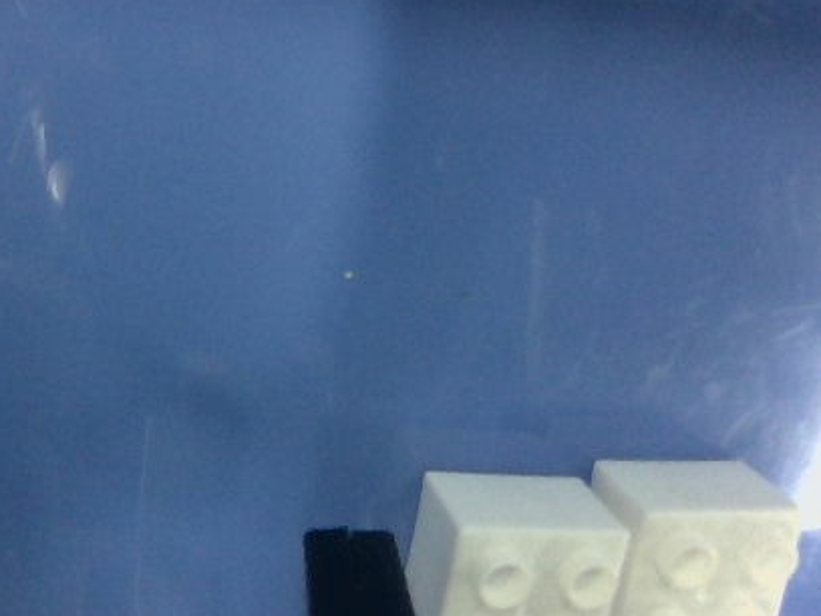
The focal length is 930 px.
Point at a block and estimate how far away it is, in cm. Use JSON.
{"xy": [518, 554], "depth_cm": 16.1}
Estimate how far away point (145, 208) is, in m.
0.155
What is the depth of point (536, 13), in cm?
15.6
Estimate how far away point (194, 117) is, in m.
0.152
